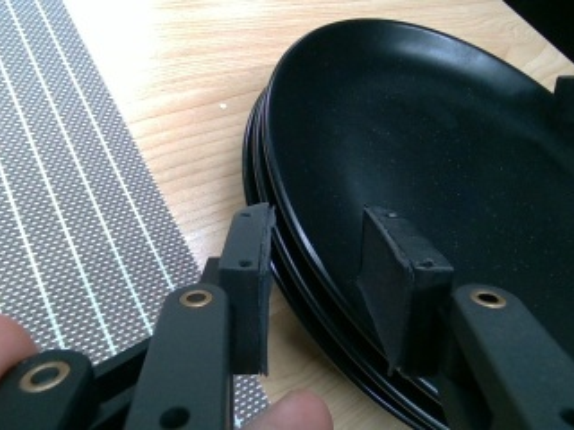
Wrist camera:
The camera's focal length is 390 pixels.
closer to viewer the plates @ x=479, y=180 vs the surface at x=298, y=176:
The surface at x=298, y=176.
closer to viewer the surface at x=461, y=97 vs the surface at x=521, y=282:
The surface at x=521, y=282.
closer to viewer the surface at x=207, y=38 vs the surface at x=379, y=368:
The surface at x=379, y=368.
